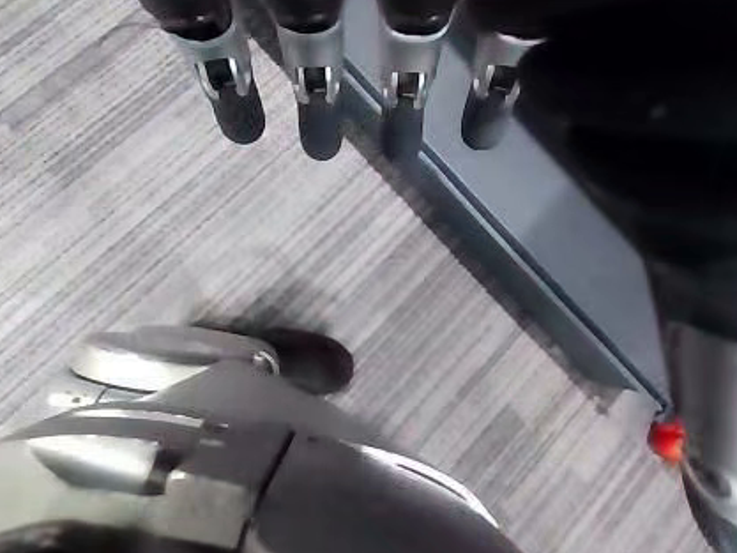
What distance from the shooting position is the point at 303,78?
0.147 m

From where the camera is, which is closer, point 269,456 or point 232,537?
point 232,537

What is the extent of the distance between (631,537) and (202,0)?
2.421 feet

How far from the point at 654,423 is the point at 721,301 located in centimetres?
68.0

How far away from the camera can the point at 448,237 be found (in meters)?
0.636

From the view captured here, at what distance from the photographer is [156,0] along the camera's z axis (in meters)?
0.098

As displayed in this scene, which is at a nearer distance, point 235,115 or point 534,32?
point 534,32

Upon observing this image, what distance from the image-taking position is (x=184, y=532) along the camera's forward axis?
0.433 feet

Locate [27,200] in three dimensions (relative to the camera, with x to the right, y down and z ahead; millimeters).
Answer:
(-343, -77, 550)

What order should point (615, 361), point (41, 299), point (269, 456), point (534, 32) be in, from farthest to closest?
point (41, 299) → point (615, 361) → point (269, 456) → point (534, 32)

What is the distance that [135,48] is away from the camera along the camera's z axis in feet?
1.921

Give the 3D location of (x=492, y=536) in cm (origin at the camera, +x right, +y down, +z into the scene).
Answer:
(3.2, 6.8, 13.9)

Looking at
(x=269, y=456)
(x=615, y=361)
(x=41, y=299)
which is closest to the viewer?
(x=269, y=456)

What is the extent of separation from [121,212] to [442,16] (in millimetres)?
526

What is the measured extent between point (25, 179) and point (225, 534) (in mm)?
548

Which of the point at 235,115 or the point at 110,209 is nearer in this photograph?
the point at 235,115

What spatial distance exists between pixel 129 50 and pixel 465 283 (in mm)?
451

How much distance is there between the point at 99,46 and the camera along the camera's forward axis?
579 millimetres

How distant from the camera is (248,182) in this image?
59.6cm

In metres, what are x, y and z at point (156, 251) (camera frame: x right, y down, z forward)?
(-0.222, -0.026, 0.569)

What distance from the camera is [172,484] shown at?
14.4 cm

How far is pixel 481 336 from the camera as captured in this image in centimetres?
63.0

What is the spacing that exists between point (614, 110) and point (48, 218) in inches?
23.79
